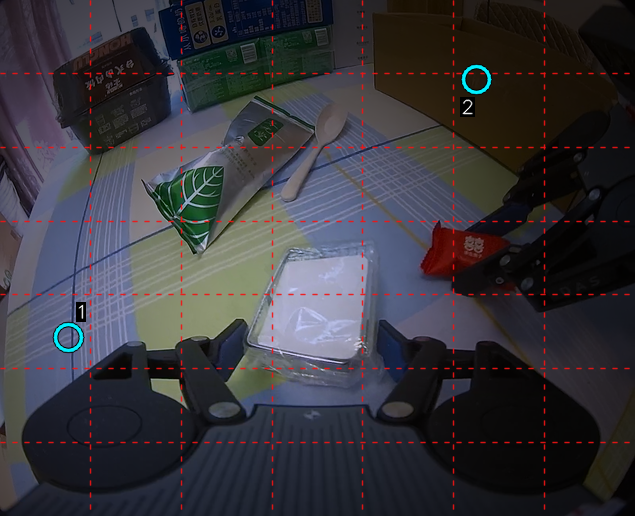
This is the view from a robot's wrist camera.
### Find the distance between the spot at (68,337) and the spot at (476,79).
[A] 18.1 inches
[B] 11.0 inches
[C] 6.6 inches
A

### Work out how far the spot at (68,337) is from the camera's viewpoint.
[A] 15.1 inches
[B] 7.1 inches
B

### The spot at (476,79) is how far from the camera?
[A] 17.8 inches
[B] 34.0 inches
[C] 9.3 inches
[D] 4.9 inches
C

